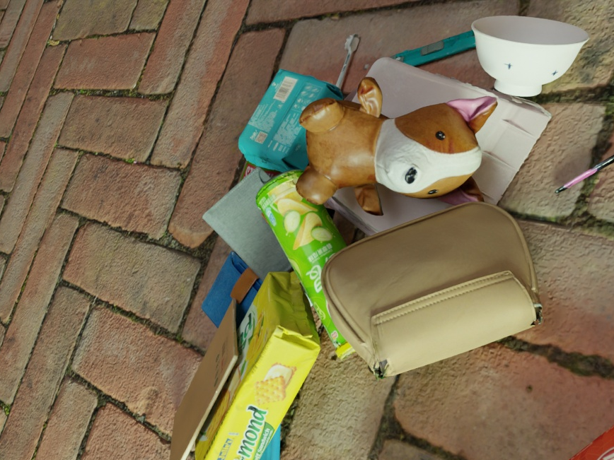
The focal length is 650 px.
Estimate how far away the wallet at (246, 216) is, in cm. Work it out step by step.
Opposite edges: (224, 195), (290, 269)
Physical size across the line of sight ≈ 12.8 cm
Size in pixels = √((290 - 224)² + (269 - 195)²) = 99 px
Distance = focal length · physical size / size in pixels = 650 · 12.8 / 99 = 84.0 cm
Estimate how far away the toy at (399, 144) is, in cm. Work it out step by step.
Opposite edges: (299, 117), (490, 115)
Physical size across the line of sight ≈ 19.8 cm
Size in pixels = √((490 - 299)² + (117 - 115)²) = 191 px
Distance = focal length · physical size / size in pixels = 650 · 19.8 / 191 = 67.4 cm
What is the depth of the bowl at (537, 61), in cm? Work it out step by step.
Opposite edges: (474, 39), (588, 39)
Physical size across the line of sight ≈ 12.0 cm
Size in pixels = 588 - 474 = 114 px
Distance = focal length · physical size / size in pixels = 650 · 12.0 / 114 = 68.4 cm
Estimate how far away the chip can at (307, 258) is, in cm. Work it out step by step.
Opposite edges: (264, 183), (353, 352)
Physical size across the line of sight ≈ 21.9 cm
Size in pixels = √((353 - 264)² + (352 - 183)²) = 191 px
Distance = focal length · physical size / size in pixels = 650 · 21.9 / 191 = 74.5 cm
